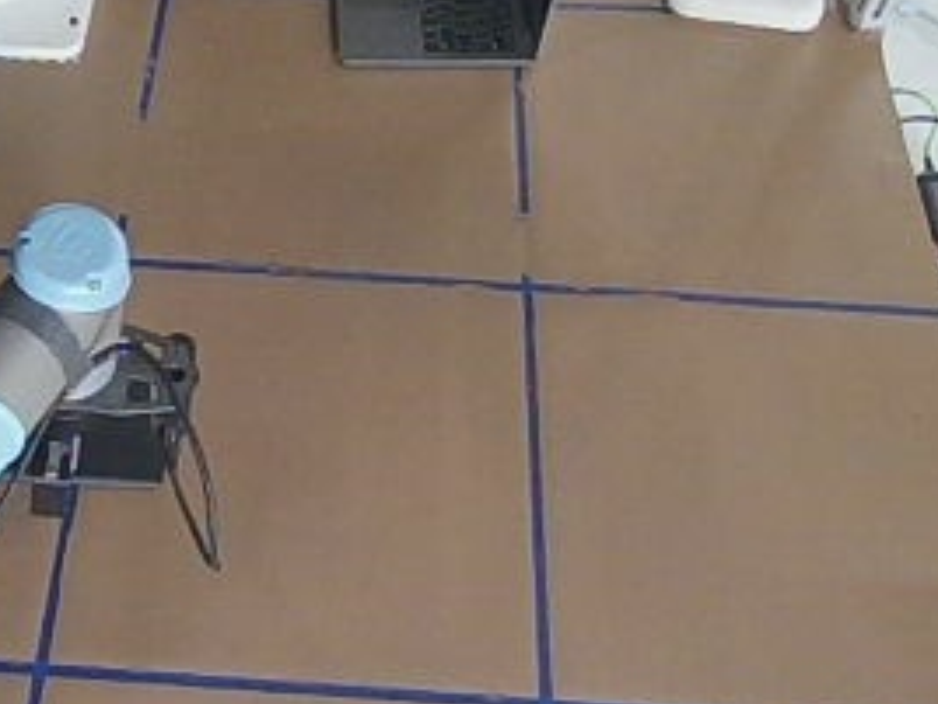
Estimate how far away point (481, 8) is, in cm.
145.1
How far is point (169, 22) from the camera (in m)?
1.443
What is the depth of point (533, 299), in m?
1.231
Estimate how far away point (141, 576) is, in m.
1.068
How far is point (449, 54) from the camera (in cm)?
140.7
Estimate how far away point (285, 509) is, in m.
1.106
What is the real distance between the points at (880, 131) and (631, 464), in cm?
50.5
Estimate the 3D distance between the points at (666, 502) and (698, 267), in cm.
26.3
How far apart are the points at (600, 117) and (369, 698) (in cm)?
67.6
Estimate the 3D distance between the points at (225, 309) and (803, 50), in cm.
71.4
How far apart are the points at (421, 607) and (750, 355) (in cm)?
40.4
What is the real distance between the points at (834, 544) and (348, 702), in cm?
43.3
